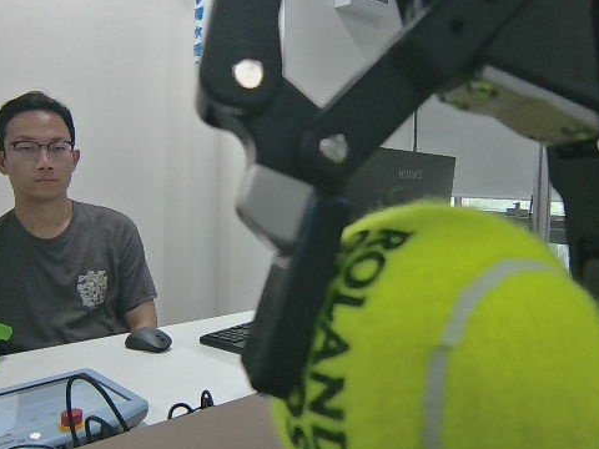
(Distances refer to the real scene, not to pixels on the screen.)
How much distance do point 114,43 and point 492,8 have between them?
100.09 inches

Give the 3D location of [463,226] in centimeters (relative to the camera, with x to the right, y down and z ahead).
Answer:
(3.0, 0.0, 10.4)

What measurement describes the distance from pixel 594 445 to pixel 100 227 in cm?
153.4

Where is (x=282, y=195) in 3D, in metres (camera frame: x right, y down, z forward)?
(-0.003, -0.005, 0.105)

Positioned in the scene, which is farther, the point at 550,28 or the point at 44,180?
the point at 44,180

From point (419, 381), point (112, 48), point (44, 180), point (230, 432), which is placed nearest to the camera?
point (419, 381)

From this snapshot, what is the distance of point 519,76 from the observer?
0.11 meters

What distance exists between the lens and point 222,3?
0.329 ft

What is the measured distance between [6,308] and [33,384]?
48.8 centimetres

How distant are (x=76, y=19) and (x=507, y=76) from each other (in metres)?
2.51

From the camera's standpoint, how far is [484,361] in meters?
0.09

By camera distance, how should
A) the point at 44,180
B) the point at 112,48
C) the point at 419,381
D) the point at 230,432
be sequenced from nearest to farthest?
the point at 419,381, the point at 230,432, the point at 44,180, the point at 112,48

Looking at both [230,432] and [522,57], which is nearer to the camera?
[522,57]

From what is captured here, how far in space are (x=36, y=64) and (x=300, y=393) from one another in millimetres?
2443

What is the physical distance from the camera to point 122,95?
96.60 inches

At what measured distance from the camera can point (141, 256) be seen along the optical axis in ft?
5.18

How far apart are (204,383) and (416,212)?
1030mm

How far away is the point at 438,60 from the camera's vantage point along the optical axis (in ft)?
0.34

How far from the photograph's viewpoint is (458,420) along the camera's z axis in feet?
0.30

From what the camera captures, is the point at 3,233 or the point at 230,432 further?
the point at 3,233

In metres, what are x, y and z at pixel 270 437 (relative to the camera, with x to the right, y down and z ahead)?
(-0.032, 0.235, 0.648)

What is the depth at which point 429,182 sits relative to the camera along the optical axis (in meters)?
1.26

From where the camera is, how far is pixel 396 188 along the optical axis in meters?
1.15
